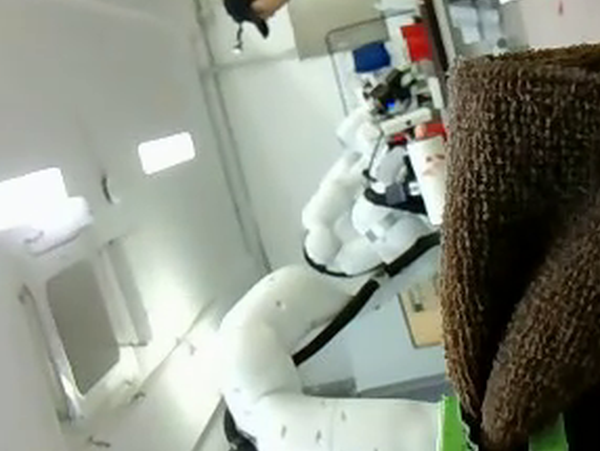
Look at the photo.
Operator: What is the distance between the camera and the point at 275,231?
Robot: Roughly 585.9 centimeters.
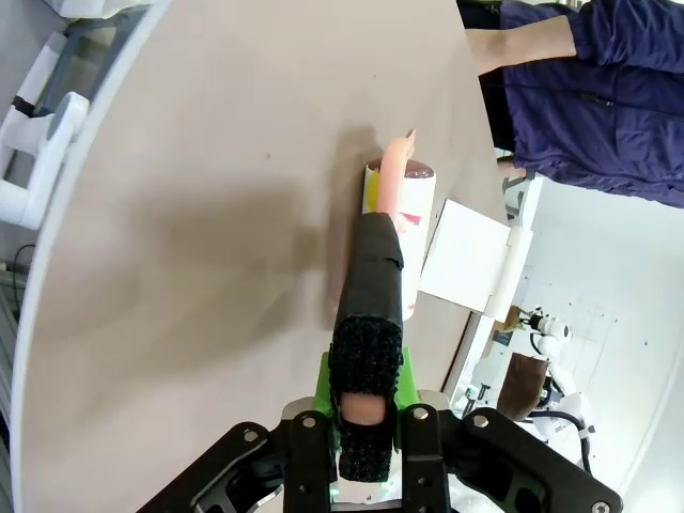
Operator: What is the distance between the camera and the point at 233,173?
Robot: Roughly 15.3 centimeters.
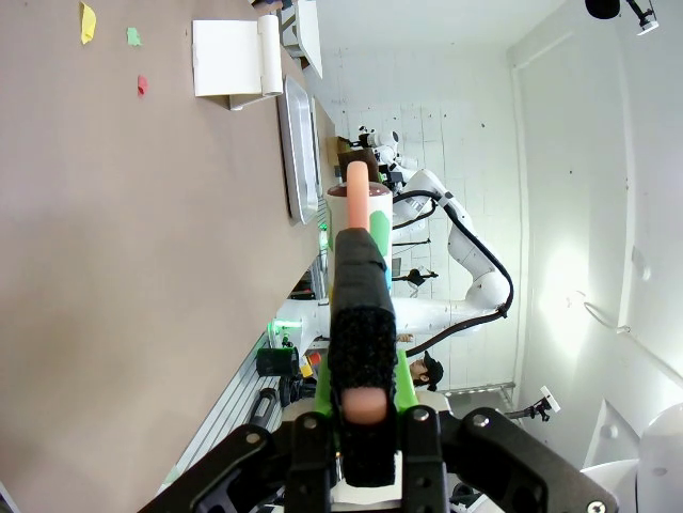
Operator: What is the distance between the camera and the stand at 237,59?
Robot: Roughly 41.0 centimeters.
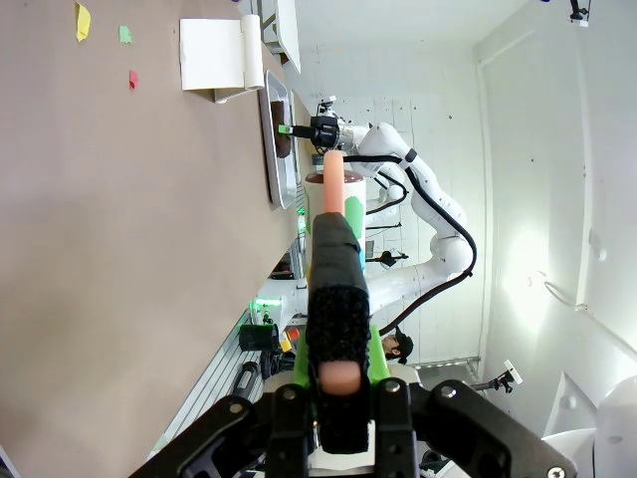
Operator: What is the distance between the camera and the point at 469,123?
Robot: Roughly 407.3 centimeters.
